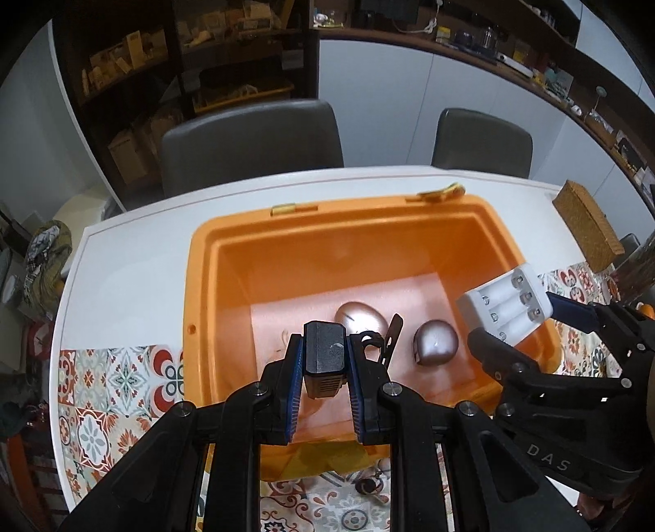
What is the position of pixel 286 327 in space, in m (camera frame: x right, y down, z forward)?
(-0.045, 0.058, 0.291)

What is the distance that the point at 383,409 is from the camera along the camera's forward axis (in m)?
0.070

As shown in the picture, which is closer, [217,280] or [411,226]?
[217,280]

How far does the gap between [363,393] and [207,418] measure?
52mm

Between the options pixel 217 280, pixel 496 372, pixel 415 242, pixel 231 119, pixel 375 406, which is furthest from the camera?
pixel 231 119

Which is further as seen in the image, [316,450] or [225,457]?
[316,450]

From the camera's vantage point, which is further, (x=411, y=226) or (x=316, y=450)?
(x=411, y=226)

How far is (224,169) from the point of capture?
446 millimetres

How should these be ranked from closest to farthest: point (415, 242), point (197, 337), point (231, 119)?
point (197, 337)
point (415, 242)
point (231, 119)

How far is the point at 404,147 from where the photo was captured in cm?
86.7

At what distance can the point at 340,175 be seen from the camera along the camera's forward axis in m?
0.452

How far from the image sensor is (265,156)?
455mm

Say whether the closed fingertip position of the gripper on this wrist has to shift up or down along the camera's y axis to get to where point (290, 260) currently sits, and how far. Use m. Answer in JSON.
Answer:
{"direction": "up", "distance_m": 0.052}

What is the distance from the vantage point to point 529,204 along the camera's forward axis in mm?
466

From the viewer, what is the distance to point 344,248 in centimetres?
24.0

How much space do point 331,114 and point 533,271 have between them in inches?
18.11

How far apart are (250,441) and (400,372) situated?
0.248m

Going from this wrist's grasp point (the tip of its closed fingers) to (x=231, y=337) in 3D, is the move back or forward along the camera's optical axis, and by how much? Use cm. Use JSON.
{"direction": "forward", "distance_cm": 6.9}

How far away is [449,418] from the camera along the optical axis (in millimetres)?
64

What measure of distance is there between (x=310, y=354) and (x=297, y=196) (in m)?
0.362

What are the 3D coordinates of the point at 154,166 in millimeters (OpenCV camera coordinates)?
(-720, -471, 806)

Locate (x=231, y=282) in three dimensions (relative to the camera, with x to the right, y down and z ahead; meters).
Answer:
(-0.087, 0.004, 0.224)

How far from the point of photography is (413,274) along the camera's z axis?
321 millimetres

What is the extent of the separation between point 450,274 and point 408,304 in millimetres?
68

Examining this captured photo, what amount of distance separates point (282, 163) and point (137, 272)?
0.347 metres

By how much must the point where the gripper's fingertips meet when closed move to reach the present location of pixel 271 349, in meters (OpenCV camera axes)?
(-0.061, 0.047, 0.147)

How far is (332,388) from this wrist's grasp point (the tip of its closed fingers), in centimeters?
2.5
